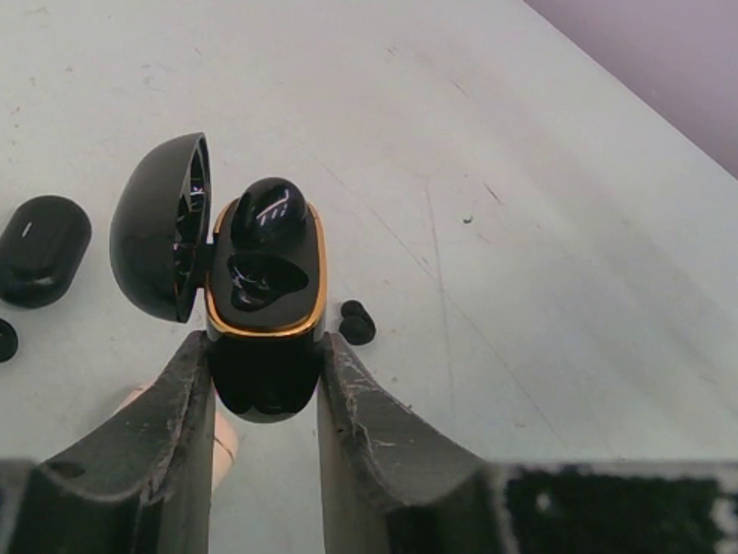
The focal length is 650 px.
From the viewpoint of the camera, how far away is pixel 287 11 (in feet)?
1.886

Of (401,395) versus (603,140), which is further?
(603,140)

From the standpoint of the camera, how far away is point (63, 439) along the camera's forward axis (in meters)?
0.261

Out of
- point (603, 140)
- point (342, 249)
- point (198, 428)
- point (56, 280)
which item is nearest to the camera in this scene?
point (198, 428)

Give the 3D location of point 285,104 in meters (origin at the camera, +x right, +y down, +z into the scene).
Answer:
(-0.064, -0.130, 0.480)

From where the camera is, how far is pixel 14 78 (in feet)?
1.266

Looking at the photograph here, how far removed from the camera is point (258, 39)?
0.527 metres

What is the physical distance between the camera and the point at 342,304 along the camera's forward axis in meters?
0.375

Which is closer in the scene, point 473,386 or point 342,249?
point 473,386

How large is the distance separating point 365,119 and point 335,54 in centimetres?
8.7

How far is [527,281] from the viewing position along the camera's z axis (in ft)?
1.495

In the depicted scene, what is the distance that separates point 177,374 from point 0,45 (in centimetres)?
39.7

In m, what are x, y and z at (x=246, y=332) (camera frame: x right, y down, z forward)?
(-0.022, 0.010, 0.115)

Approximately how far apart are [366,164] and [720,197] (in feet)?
1.238

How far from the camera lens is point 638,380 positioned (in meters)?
0.434

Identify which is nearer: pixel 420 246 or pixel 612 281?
pixel 420 246

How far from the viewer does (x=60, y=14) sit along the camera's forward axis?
0.446 m

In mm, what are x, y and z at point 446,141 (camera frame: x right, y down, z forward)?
(60, -109, 531)

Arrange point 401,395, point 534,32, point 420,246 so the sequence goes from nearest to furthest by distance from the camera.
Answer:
point 401,395 < point 420,246 < point 534,32

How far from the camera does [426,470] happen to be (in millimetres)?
76

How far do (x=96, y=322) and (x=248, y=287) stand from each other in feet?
0.700

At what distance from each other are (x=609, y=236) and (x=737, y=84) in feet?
1.014

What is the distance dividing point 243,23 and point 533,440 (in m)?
0.398
